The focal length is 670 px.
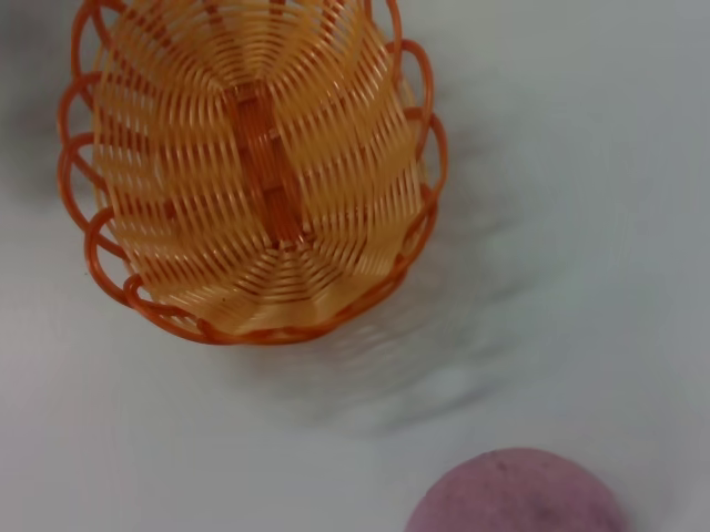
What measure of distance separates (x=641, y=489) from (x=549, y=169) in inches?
4.61

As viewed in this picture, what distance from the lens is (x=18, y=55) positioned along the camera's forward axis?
11.84 inches

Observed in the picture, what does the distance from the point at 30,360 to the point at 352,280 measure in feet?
0.393

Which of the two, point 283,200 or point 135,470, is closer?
point 135,470

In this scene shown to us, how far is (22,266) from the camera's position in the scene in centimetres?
25.8

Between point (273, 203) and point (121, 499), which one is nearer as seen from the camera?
point (121, 499)

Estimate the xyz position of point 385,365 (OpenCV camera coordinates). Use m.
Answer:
(0.008, 0.034, 0.231)

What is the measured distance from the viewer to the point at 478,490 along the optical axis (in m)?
0.188

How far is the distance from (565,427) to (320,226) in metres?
0.108

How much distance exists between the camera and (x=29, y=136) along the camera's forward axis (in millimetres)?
282

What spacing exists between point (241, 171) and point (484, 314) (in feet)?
0.350

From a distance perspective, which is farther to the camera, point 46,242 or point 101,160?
point 46,242

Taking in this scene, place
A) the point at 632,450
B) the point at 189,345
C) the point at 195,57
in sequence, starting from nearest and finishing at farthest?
the point at 632,450
the point at 189,345
the point at 195,57

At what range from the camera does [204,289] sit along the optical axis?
0.229 m

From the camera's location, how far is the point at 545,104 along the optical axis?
0.880 ft

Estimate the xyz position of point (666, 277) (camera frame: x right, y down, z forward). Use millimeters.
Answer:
(106, 4, 235)

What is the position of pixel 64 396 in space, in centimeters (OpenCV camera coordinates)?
(-10.3, 4.5, 23.6)

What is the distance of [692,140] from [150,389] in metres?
0.219

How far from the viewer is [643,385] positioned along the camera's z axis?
221mm

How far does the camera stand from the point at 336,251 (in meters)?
0.238

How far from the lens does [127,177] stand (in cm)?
23.8

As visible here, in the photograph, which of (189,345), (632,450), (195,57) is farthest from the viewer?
(195,57)

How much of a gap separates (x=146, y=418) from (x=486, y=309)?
0.402 ft
